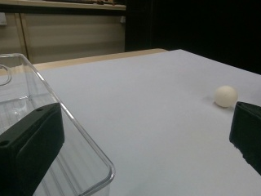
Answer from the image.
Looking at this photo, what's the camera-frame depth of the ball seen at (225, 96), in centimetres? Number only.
31.2
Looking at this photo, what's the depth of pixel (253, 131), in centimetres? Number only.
6.9
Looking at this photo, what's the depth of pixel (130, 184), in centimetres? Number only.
17.9
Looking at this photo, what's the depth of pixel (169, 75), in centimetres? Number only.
44.8
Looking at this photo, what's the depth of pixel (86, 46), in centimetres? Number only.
165.3
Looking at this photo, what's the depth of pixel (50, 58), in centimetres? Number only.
149.0
